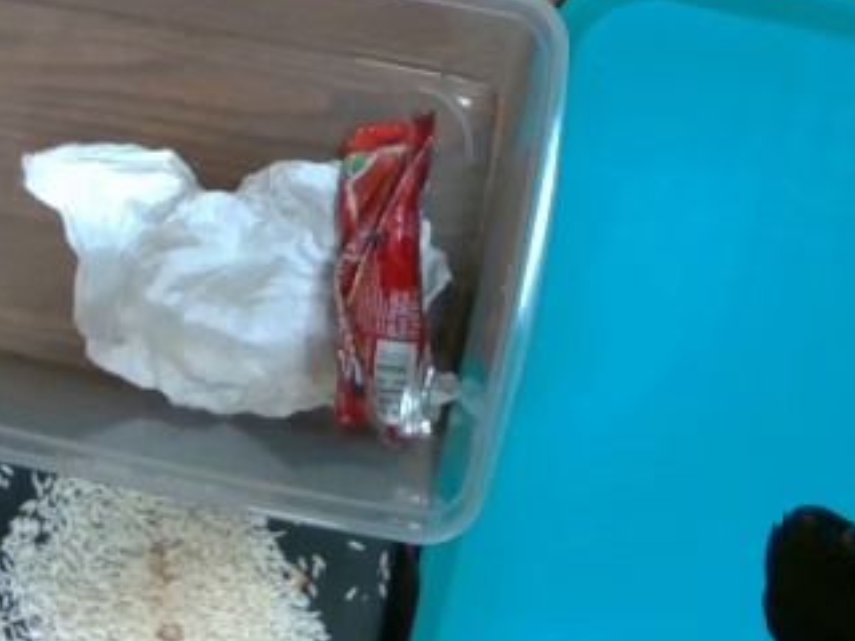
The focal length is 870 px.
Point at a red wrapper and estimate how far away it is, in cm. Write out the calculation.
Position in the image: (388, 150)
Edges: (383, 124), (383, 436)
Apparent size = 436 - 124 = 312 px
Physical size: about 12.8 cm
Distance = focal length * physical size / apparent size = 870 * 12.8 / 312 = 35.7 cm
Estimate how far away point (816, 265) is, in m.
0.369
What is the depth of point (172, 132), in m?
0.390
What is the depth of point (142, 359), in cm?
35.2
